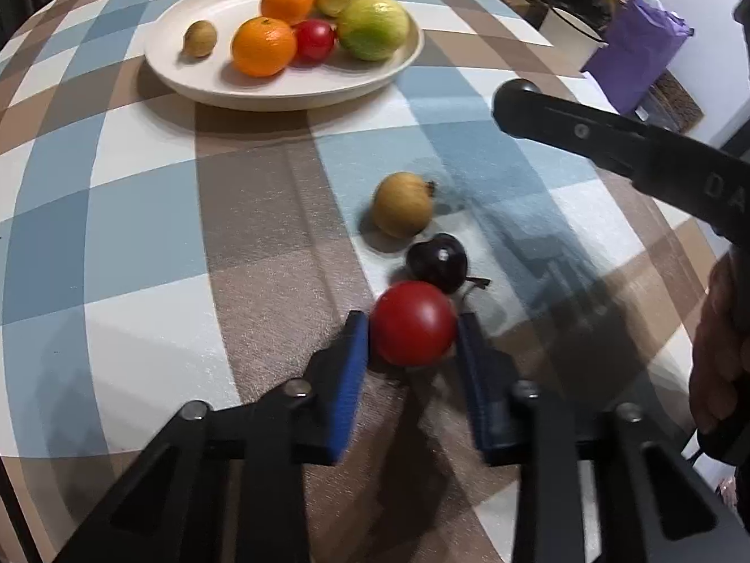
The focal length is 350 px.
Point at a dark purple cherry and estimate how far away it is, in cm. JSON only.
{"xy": [436, 262], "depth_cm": 13.6}
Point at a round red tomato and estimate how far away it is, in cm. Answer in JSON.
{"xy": [414, 323], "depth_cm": 11.4}
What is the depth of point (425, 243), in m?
0.14
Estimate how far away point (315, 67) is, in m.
0.21
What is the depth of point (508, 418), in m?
0.07
